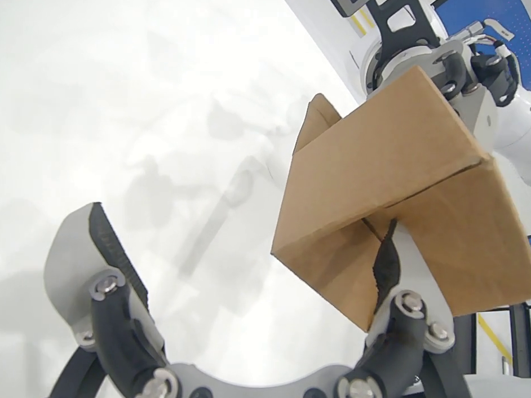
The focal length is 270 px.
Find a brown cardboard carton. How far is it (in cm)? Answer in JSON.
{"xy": [403, 157], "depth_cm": 9.5}
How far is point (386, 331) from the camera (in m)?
0.08
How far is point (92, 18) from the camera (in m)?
0.26
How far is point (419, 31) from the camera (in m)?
0.21
